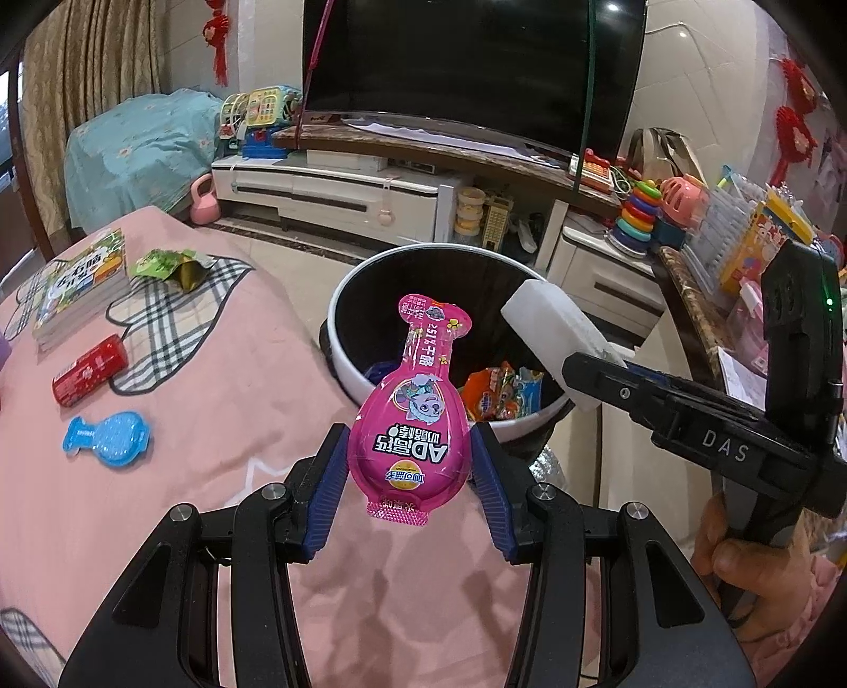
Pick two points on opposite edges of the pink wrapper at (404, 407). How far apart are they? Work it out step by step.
Physical span: about 3.9 cm
Edges: (366, 400), (467, 420)
Span in the image = sqrt((467 - 366)^2 + (420 - 400)^2) = 103 px
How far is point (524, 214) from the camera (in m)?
1.12
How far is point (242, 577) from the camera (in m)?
0.05
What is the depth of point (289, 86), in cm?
103.6
